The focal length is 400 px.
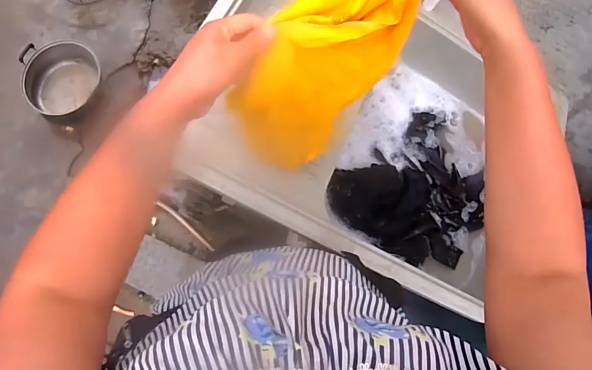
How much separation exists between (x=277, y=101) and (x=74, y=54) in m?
1.507

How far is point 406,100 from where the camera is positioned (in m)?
0.915

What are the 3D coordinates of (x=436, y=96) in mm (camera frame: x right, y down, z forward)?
(355, -215, 950)

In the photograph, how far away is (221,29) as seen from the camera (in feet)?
1.253

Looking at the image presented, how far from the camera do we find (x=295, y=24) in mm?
407

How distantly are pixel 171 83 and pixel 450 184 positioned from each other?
0.710 meters

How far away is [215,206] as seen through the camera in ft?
4.999

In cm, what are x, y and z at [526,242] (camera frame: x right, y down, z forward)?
(19.6, 5.0, 29.9)

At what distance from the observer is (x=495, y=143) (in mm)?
336

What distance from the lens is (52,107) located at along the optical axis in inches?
58.93

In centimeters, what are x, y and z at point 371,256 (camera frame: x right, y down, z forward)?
(12.4, 11.6, 64.3)

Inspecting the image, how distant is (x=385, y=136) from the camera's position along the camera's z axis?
34.71 inches

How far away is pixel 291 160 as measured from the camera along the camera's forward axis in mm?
592

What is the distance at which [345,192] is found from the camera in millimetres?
819
